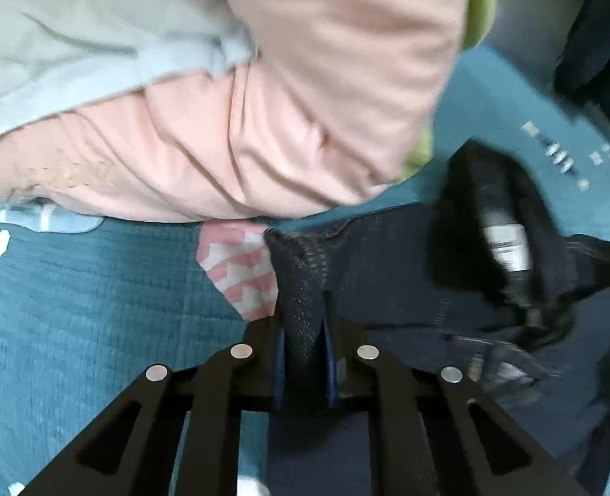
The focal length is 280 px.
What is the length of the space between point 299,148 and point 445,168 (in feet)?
0.742

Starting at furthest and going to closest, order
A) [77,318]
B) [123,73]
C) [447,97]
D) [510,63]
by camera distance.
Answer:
[510,63], [447,97], [77,318], [123,73]

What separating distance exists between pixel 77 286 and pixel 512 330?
40.4 cm

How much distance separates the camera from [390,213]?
0.237m

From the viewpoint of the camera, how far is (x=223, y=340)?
19.7 cm

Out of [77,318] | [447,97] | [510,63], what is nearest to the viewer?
[77,318]

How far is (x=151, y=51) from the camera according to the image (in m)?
0.117

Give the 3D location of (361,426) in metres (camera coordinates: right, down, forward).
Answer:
(0.041, 0.130, 0.166)

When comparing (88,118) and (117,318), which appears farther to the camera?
(117,318)

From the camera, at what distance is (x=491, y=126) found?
333 millimetres

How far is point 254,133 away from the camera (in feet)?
0.435

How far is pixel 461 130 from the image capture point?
31.8 centimetres

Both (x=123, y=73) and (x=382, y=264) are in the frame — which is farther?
(x=382, y=264)

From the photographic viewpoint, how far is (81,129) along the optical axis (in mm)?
131

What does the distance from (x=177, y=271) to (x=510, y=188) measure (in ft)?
1.062

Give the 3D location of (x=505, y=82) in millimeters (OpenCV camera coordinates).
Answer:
(458, -365, 415)

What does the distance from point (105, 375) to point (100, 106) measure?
214mm

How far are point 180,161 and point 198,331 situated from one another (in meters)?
0.128

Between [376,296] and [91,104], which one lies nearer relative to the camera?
[91,104]

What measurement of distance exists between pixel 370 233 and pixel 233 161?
13.3cm

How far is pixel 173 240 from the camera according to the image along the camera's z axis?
0.747 ft

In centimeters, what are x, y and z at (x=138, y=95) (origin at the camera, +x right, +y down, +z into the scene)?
(-11.1, -9.9, 13.7)

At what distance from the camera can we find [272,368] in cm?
7.5
